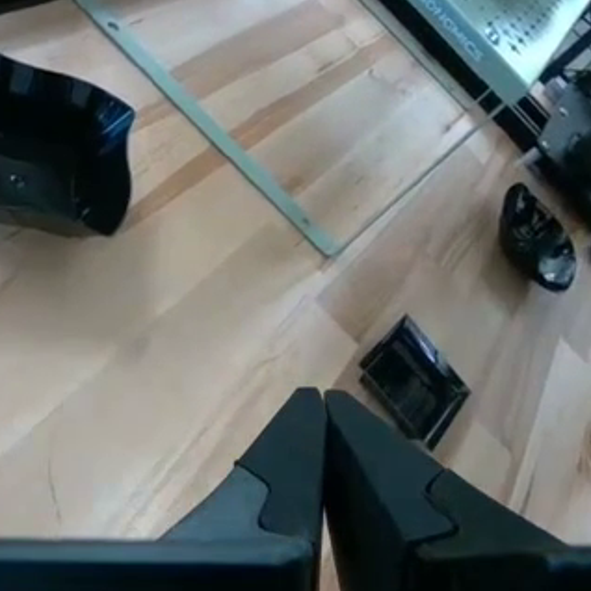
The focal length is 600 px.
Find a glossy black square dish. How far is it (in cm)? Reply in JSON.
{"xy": [413, 383], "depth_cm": 35.6}
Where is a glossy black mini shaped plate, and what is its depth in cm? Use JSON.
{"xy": [21, 142], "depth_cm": 29.8}
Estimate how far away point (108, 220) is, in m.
0.27
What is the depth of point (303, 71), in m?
0.47
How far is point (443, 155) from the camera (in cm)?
52.4
